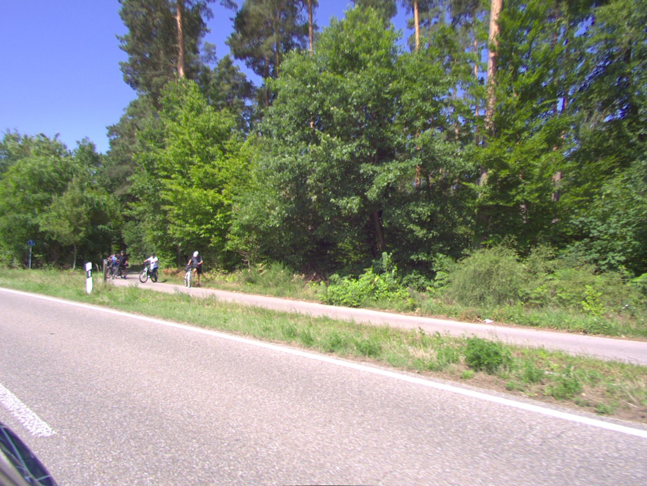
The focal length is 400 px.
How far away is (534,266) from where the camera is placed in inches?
478

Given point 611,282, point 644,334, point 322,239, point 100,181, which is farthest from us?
point 100,181

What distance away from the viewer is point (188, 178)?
24.0 m

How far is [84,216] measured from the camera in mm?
30261

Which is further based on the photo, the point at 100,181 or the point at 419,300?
the point at 100,181

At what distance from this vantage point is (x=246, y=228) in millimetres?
18870

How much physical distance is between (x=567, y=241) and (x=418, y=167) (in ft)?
20.9

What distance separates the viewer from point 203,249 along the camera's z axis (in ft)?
80.6

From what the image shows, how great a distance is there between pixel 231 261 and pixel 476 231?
1378cm

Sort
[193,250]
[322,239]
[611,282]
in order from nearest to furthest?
[611,282] → [322,239] → [193,250]

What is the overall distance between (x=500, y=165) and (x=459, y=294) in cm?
441

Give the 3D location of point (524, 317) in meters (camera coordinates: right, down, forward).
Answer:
(5.30, 1.90, 10.54)

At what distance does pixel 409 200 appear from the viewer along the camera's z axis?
49.9ft

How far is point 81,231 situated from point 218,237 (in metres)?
14.3

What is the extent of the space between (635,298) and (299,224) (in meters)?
11.5

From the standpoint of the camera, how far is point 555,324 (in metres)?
9.35

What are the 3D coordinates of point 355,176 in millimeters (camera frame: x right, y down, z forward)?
(1171, -2381, 14812)

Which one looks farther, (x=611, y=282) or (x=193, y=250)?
(x=193, y=250)

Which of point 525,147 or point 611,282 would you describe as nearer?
point 611,282

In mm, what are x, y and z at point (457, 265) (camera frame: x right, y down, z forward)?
(5098, 832, 15185)

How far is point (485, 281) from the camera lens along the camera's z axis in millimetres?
11974

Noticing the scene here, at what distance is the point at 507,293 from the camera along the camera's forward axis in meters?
11.6

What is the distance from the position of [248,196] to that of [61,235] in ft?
59.6
